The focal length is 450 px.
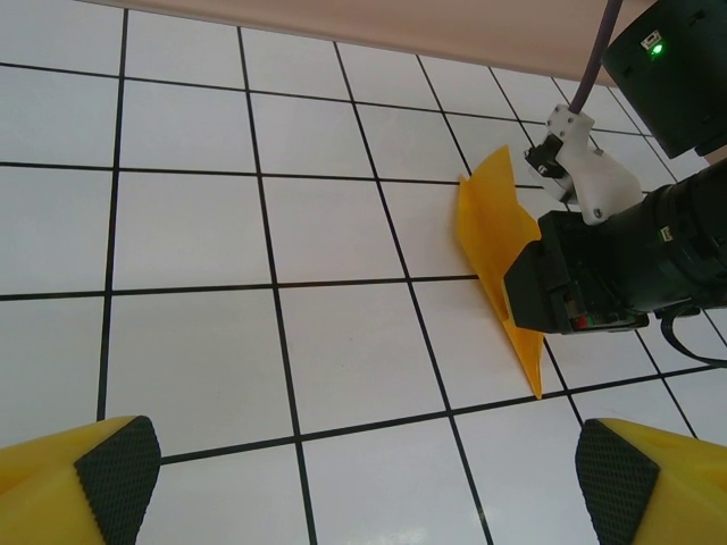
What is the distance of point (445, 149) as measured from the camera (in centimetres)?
43.5

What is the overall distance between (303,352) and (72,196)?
183mm

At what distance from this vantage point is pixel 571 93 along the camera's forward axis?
1.892ft

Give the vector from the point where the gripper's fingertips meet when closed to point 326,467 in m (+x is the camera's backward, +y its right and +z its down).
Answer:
(-0.156, -0.021, 0.073)

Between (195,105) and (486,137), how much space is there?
28.5 cm

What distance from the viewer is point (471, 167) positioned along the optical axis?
17.02 inches

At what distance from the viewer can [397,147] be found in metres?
0.416

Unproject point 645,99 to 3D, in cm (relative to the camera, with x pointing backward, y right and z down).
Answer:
(-19.7, 12.6, -7.8)

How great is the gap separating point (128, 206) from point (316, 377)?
170mm

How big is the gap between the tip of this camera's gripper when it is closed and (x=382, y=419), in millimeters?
188

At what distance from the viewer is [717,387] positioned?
37.3 centimetres

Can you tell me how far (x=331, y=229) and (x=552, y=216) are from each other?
0.520 ft

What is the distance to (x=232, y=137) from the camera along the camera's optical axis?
361mm

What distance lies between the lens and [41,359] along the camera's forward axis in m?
0.236

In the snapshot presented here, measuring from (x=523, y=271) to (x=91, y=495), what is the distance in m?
0.262

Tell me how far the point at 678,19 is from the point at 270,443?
27.1 cm

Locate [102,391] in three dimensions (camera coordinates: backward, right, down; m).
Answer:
(-0.237, -0.137, 0.062)

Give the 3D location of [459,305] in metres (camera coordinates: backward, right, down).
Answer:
(-0.338, 0.074, 0.023)

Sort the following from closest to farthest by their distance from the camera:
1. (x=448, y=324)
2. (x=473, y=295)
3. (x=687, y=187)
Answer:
(x=687, y=187) < (x=448, y=324) < (x=473, y=295)

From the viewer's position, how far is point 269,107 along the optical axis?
1.289 ft

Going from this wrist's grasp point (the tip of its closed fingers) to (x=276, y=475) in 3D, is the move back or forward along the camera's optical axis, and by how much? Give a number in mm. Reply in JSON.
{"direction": "forward", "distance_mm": 146}

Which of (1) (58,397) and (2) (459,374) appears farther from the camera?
(2) (459,374)

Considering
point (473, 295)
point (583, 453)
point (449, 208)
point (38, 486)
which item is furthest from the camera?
point (449, 208)

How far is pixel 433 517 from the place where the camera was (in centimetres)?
25.2

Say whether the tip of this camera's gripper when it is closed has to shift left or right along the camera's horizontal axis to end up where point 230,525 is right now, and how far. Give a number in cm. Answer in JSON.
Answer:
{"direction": "left", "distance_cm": 6.7}

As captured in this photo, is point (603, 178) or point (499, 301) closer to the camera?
point (603, 178)

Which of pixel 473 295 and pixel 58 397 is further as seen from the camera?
pixel 473 295
